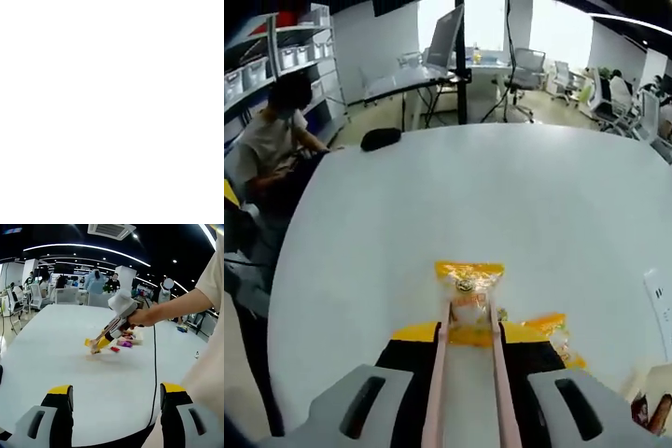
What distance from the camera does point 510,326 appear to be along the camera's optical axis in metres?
0.088

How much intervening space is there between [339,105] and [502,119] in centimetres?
294.8

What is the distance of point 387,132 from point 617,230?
50.0 cm

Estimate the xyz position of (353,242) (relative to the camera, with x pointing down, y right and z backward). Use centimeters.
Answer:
(2.4, -13.3, -25.6)

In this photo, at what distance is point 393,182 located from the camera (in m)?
0.325

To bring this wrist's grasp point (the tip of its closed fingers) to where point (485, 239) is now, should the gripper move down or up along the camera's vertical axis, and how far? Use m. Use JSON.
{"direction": "up", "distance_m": 0.040}

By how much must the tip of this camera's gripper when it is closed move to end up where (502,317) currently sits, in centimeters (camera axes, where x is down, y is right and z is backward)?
(3.3, 2.6, -5.1)

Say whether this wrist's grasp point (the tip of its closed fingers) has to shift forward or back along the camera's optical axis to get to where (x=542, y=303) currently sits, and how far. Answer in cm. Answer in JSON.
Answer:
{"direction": "forward", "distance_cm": 6.1}

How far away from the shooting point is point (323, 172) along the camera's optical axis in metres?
0.386

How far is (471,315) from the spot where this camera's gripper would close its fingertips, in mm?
13

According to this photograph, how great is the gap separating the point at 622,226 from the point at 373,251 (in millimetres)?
385

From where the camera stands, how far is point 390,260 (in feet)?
0.770

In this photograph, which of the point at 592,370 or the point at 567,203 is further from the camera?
the point at 567,203

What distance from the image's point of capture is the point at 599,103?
49.01 inches

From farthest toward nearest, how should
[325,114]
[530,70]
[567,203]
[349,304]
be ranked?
[325,114] → [530,70] → [567,203] → [349,304]

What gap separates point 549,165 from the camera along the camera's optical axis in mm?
329

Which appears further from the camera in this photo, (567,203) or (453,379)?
(567,203)

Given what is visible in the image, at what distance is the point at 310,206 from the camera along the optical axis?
1.037 feet

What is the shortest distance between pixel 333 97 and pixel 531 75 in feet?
10.327

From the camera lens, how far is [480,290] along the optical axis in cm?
13.0

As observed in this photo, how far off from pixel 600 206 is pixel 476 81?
7.110ft

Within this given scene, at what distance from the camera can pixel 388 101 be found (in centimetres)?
310.1

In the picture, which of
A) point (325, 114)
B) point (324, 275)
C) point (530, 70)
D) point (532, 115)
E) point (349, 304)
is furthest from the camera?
point (325, 114)

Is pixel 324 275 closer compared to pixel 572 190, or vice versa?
pixel 324 275

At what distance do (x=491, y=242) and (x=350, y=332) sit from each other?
0.665 feet

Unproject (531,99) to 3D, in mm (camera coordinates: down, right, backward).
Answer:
(-2305, 1440, -2835)

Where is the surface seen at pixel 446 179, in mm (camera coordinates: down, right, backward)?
(-72, -3, -317)
